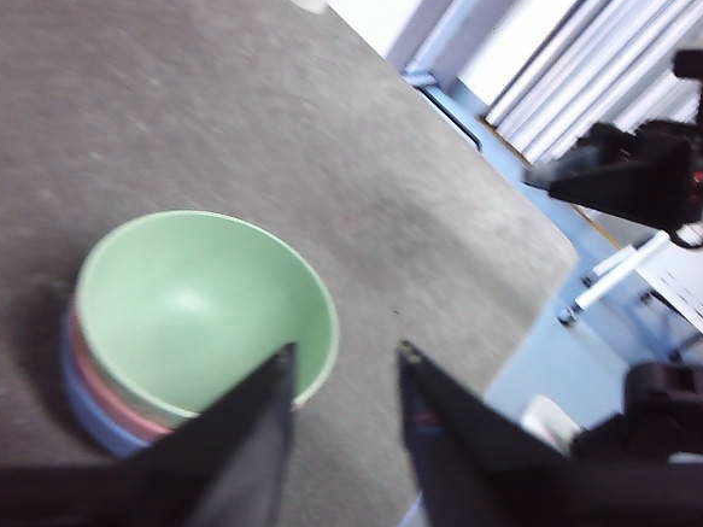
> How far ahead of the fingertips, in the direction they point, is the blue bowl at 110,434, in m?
Looks like 0.130 metres.
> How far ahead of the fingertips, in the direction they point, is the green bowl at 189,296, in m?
Looks like 0.253 metres.
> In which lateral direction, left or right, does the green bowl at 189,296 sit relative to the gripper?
Going by the photo, left.
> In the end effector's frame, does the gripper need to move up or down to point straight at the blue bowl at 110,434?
The gripper should go down.
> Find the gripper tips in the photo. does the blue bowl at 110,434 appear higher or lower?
The blue bowl at 110,434 is lower in the photo.
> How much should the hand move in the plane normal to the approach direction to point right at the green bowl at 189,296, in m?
You'd move 0.117 metres left and 0.102 metres down.
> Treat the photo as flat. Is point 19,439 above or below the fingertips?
Point 19,439 appears below the fingertips in the photo.
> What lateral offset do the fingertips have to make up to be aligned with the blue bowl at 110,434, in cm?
Around 12.9 centimetres left.
